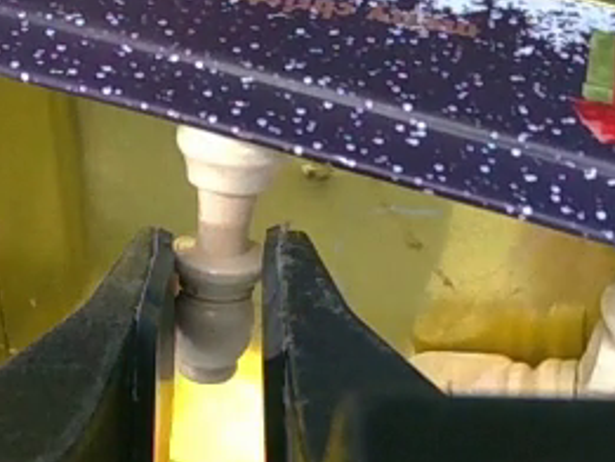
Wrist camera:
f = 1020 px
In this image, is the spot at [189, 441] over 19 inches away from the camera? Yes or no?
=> no
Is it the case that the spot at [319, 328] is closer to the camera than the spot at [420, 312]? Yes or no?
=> yes
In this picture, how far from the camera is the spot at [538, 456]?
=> approximately 1.4 inches
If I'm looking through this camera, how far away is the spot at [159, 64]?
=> approximately 5.7 inches
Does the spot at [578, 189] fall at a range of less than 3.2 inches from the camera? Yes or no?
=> no
